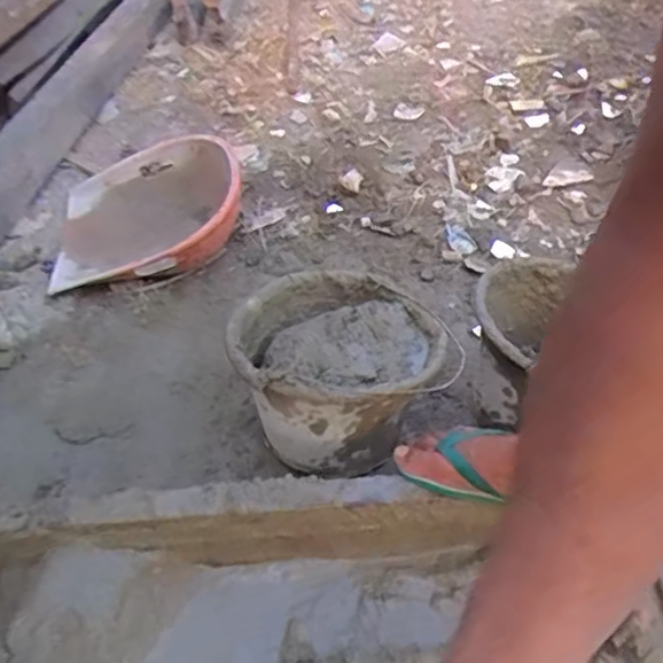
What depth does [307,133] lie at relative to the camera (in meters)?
1.810

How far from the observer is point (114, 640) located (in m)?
0.767

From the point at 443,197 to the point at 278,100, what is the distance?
2.115 feet

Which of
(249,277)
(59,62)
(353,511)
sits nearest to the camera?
(353,511)

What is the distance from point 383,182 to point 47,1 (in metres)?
1.083

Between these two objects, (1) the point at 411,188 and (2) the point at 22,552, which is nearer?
(2) the point at 22,552

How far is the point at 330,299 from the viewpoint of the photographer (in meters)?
1.066

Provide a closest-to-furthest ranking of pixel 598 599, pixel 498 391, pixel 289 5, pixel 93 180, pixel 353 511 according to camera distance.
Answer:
pixel 598 599 < pixel 353 511 < pixel 498 391 < pixel 93 180 < pixel 289 5

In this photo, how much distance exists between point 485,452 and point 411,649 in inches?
9.55

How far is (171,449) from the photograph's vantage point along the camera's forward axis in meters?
1.039

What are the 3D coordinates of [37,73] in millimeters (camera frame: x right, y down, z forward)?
(-746, -653, 1707)

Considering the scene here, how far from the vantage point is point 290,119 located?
185.8 cm

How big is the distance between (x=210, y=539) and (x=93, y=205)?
968 mm

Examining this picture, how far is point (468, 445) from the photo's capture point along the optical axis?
80.2 cm

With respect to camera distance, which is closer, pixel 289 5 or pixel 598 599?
pixel 598 599

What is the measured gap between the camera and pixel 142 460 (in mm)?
1018

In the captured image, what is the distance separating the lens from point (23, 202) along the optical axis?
1494 millimetres

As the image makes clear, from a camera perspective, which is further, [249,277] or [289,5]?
[289,5]

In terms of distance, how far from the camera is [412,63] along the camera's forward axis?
2113mm

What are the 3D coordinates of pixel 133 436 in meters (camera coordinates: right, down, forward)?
(-0.313, 0.166, 1.063)

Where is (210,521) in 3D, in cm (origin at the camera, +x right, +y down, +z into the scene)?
(-14.5, 22.8, 80.7)

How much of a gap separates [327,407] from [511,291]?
1.274ft

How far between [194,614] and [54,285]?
76.6 centimetres
